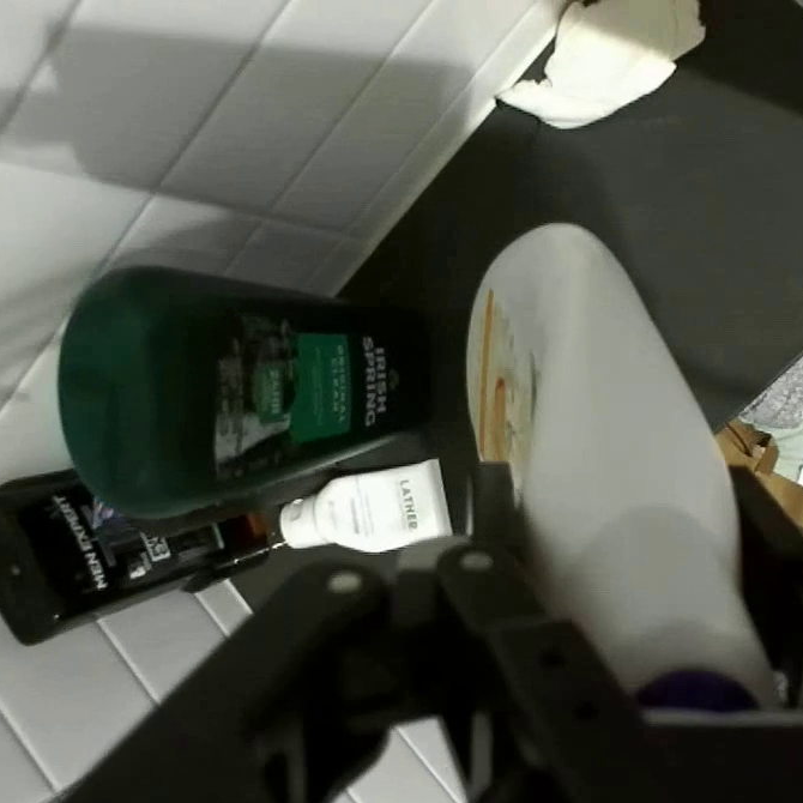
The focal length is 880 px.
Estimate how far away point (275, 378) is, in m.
0.345
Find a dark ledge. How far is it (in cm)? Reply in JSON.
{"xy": [756, 204], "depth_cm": 42.5}
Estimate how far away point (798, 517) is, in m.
1.084
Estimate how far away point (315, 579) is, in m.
0.118
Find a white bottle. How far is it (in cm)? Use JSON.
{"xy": [607, 349], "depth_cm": 16.9}
